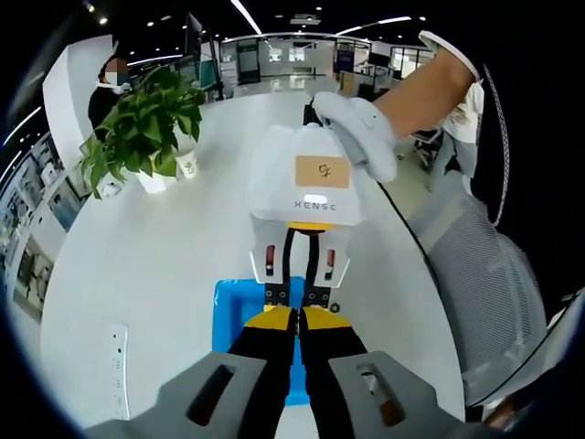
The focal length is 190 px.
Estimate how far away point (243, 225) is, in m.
0.38
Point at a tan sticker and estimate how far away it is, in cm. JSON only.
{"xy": [322, 171], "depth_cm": 8.6}
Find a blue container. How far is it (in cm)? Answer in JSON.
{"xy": [239, 301], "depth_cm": 26.9}
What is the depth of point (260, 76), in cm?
441.5
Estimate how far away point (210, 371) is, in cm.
4.3
